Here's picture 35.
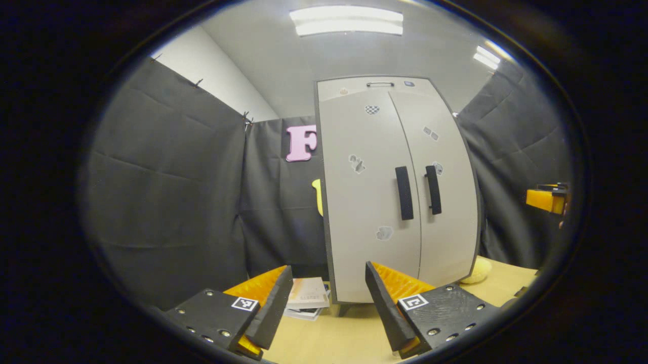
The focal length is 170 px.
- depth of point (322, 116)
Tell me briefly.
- Close to 55.7 centimeters.
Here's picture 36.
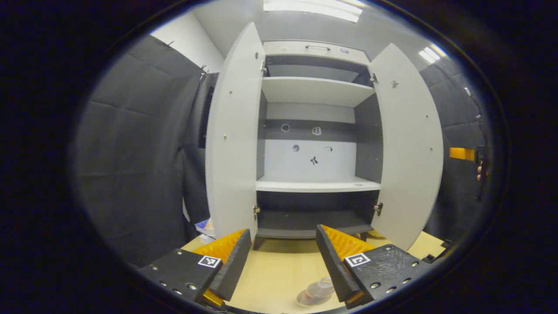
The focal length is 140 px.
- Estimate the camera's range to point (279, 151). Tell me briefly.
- Roughly 67.1 centimeters.
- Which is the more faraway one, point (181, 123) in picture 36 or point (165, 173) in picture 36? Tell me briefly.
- I'd go with point (181, 123) in picture 36.
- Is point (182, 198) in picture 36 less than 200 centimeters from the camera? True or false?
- True
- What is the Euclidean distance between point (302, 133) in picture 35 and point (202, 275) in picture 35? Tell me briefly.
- I get 128.7 centimeters.
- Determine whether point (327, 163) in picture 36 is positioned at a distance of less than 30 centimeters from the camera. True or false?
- False
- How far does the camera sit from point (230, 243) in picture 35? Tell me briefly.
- I'd say 83.5 centimeters.
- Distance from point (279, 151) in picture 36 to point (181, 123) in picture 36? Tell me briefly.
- It comes to 84.5 centimeters.
